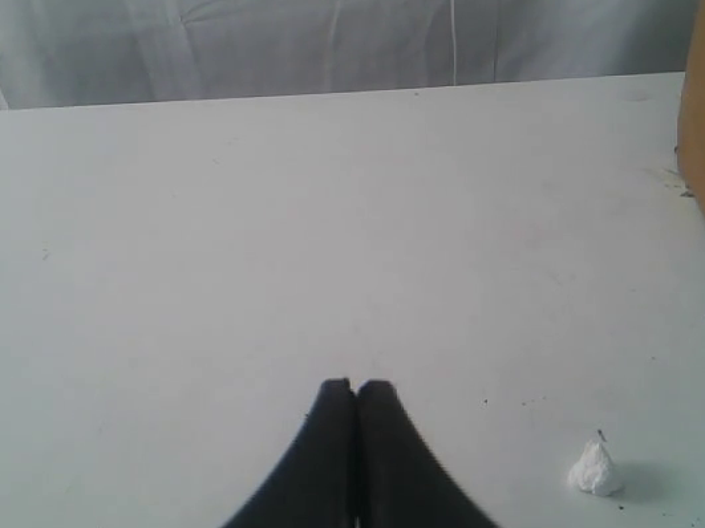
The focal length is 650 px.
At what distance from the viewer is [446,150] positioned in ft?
1.921

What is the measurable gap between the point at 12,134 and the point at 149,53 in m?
0.180

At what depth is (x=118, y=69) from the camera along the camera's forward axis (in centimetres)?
75.6

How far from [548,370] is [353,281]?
5.34 inches

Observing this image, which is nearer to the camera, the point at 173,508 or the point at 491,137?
the point at 173,508

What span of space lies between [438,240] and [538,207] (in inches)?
3.49

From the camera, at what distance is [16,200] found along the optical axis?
54.3cm

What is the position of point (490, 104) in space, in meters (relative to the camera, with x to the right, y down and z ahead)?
(0.143, -0.165, 0.675)

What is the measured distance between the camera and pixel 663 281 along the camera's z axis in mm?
412

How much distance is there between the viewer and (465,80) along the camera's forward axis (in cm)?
80.2

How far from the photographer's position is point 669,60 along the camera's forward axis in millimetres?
770

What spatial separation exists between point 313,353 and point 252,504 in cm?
29.4

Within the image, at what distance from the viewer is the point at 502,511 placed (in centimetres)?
28.4

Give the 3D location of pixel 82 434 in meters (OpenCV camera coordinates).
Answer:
(-0.135, 0.085, 0.331)

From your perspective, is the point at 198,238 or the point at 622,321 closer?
the point at 622,321

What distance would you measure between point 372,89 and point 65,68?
356mm

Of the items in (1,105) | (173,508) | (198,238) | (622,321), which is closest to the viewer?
(173,508)

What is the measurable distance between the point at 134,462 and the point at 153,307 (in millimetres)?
123

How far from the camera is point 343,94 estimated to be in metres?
0.710

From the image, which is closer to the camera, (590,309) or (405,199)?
(590,309)

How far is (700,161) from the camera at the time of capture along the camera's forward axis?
1.538ft

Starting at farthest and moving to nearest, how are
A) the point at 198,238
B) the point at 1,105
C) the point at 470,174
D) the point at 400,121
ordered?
the point at 1,105 > the point at 400,121 > the point at 470,174 > the point at 198,238

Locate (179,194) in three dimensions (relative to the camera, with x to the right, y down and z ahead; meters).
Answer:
(-0.143, -0.058, 0.539)
